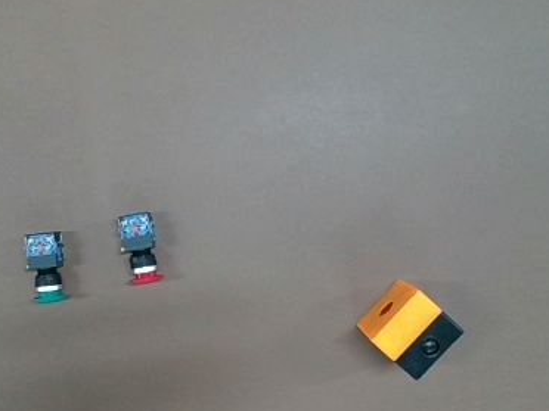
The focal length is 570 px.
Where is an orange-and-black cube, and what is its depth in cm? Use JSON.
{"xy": [403, 324], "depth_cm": 58.0}
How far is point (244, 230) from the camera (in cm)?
65.0
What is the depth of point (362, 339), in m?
0.658
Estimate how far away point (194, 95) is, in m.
0.637
